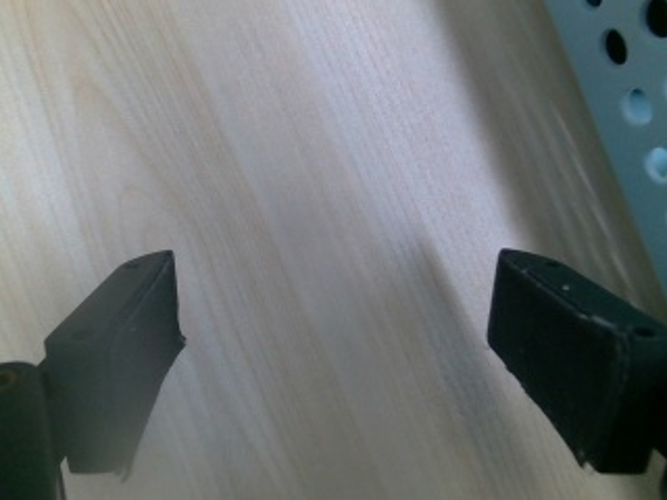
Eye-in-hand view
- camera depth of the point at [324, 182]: 14.0 cm
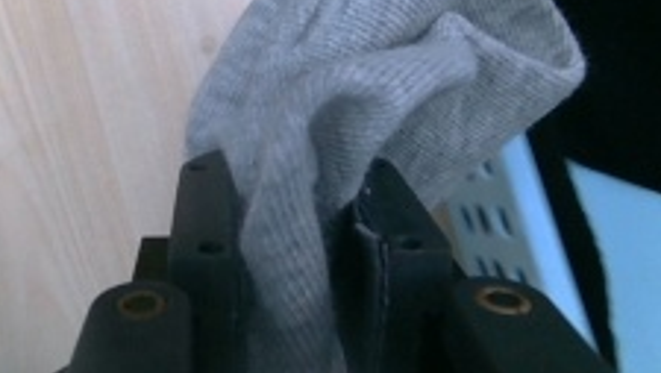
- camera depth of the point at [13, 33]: 20.5 cm
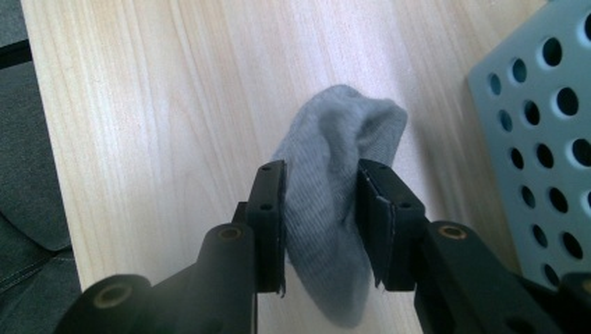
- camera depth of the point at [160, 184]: 15.3 cm
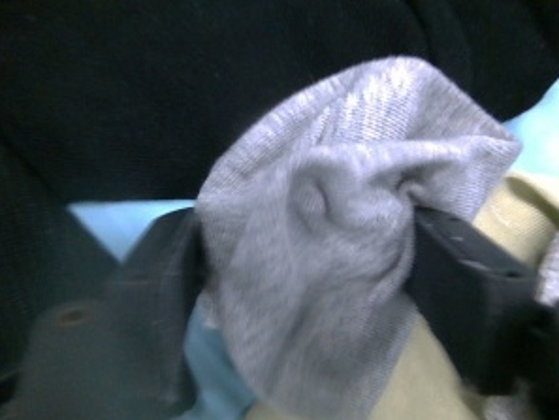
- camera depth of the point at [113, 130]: 11.8 cm
